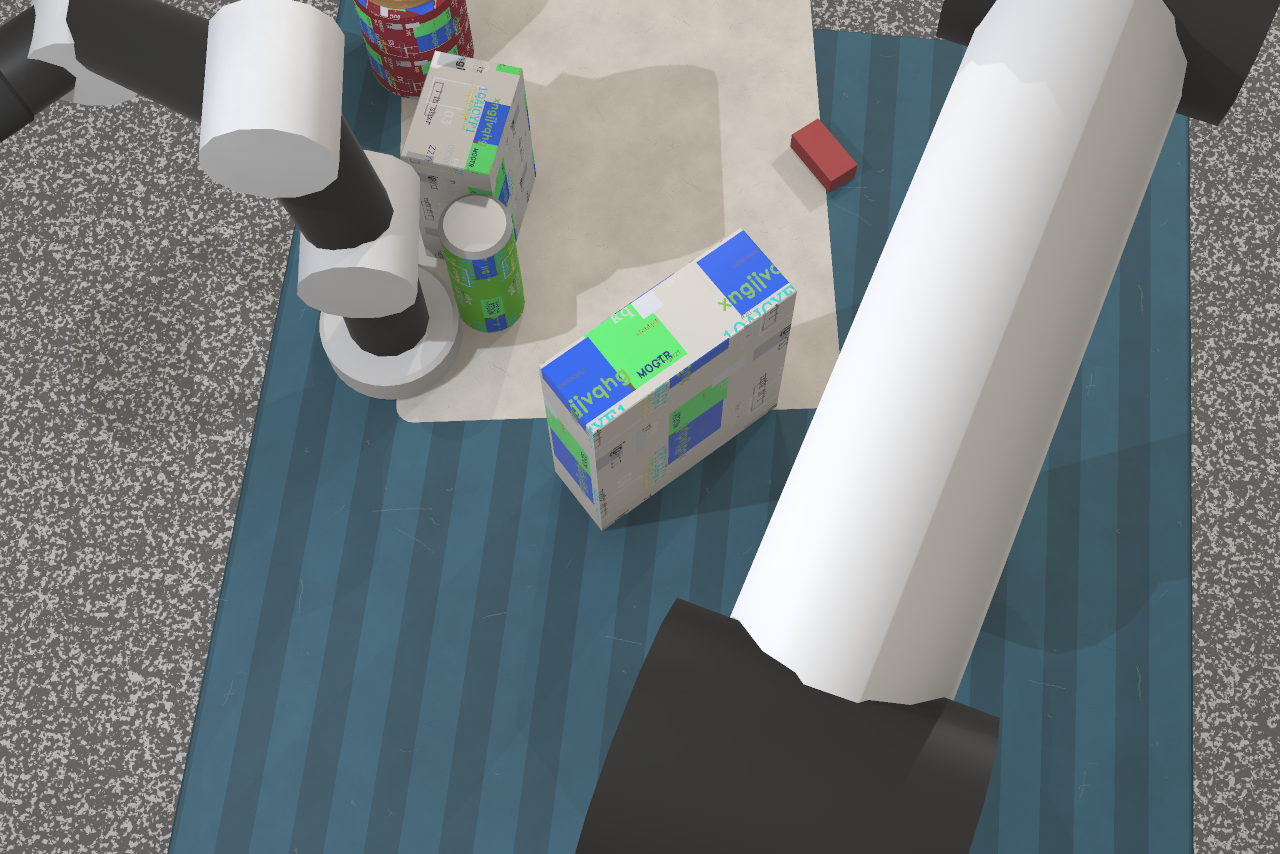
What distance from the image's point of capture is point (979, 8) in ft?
2.227

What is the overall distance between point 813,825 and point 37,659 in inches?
69.43

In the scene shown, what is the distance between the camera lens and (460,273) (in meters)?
1.252

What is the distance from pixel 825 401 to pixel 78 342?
1.825m

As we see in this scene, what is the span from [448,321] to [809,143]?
1.063 feet

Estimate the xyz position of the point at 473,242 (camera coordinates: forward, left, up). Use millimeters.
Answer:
(1225, 118, 130)

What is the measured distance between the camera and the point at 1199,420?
7.283 ft

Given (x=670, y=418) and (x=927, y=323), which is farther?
(x=670, y=418)

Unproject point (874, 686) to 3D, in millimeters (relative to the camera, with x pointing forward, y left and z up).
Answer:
(578, -78, -87)

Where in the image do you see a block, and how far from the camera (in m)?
[823, 155], 1.379 m

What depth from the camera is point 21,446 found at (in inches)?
87.41

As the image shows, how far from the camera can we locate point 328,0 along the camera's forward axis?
8.073 feet

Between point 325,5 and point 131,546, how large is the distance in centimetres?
82.3

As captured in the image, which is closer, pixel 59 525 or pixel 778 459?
pixel 778 459

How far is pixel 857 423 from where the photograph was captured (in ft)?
2.002

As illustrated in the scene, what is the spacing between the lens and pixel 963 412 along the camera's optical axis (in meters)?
0.602

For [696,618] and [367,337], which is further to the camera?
[367,337]

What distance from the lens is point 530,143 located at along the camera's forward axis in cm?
134.2
